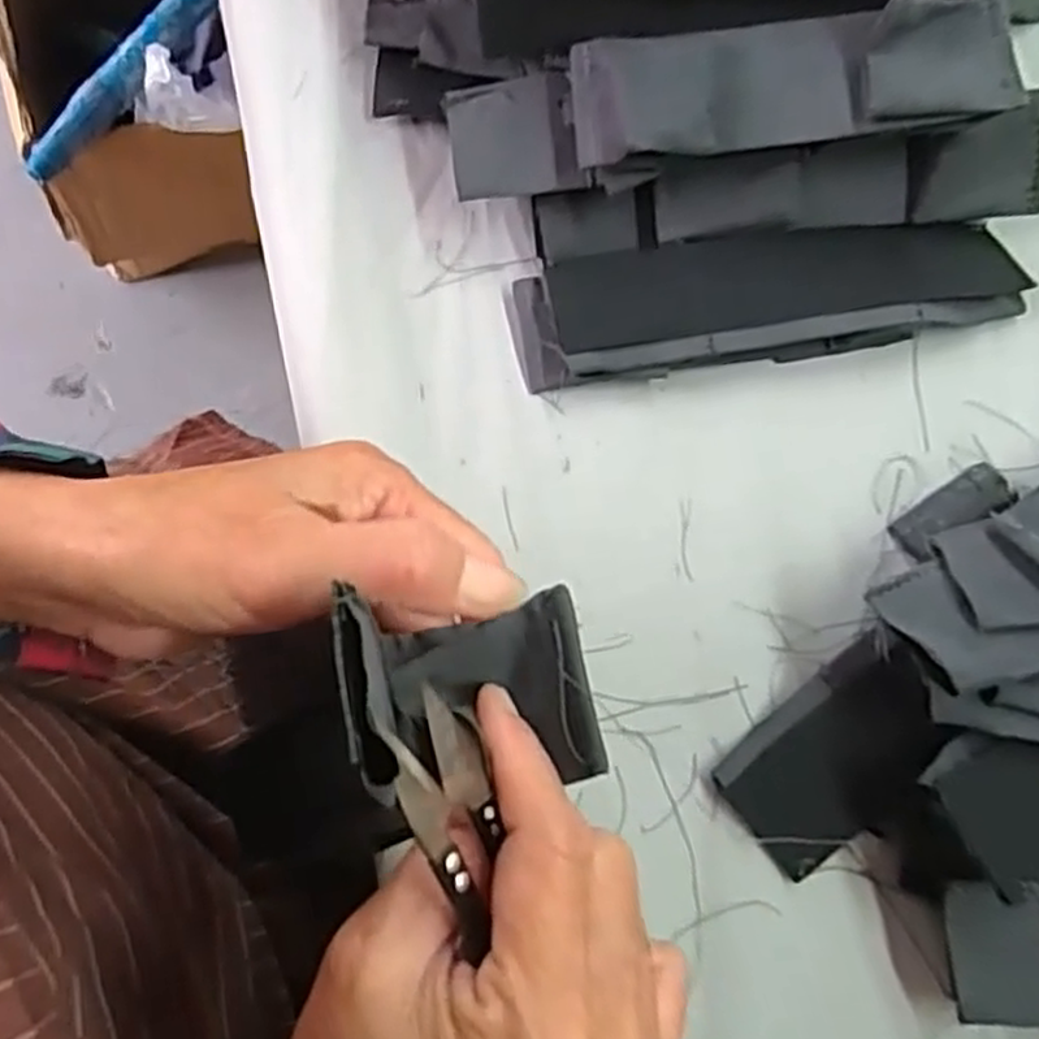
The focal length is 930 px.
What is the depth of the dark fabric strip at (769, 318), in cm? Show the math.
Edge pixels: (512, 342), (1029, 275)
Physical span ~ 20.2 cm
Span in pixels = sqrt((1029 - 512)**2 + (342 - 275)**2) = 521 px
Distance from the camera = focal length * physical span / span in pixels = 930 * 20.2 / 521 = 36.1 cm
